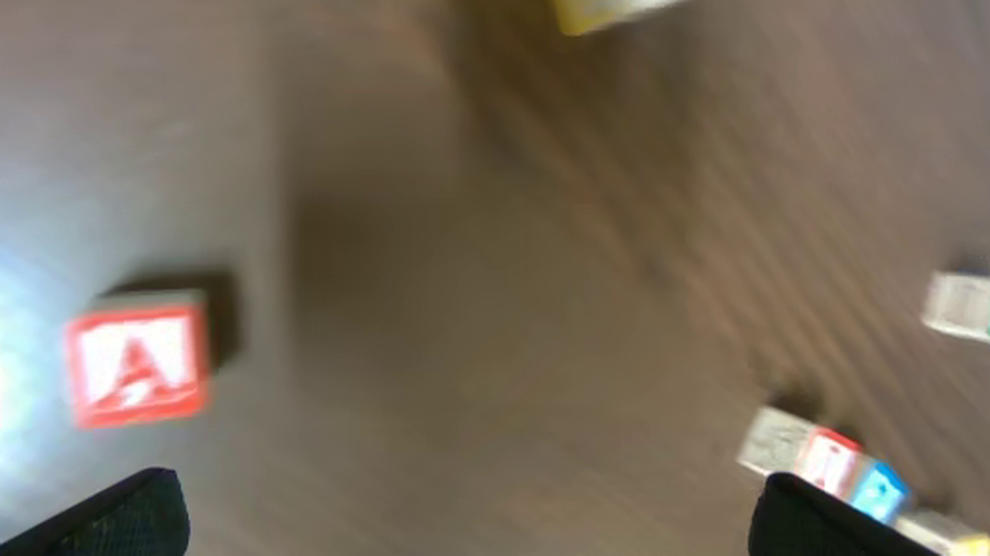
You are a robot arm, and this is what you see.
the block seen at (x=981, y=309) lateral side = right
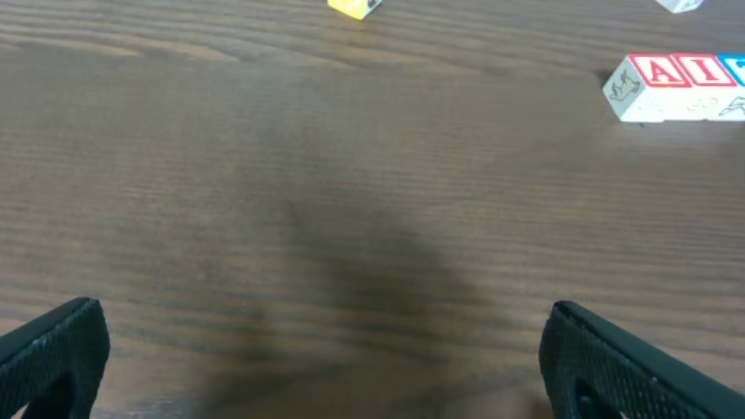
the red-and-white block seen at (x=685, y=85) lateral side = right
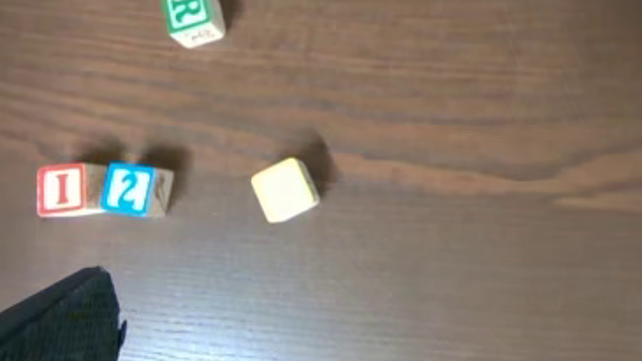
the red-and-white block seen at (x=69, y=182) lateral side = left
